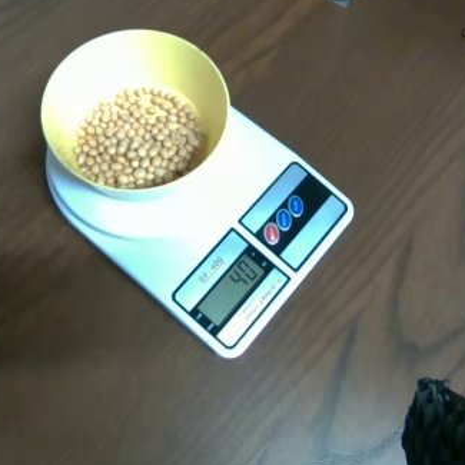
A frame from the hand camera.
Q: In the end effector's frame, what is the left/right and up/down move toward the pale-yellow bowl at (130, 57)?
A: Left: 0.041 m / up: 0.050 m.
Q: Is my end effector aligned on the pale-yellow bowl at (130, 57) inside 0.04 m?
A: No.
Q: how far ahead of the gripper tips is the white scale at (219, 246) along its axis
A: 0.226 m.
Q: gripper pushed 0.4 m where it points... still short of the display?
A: No.
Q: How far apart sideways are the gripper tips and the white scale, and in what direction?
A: Right: 0.022 m.
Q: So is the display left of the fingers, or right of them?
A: Right.
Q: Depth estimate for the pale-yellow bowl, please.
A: 0.325 m.
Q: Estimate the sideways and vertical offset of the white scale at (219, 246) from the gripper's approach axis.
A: Right: 0.022 m / down: 0.071 m.
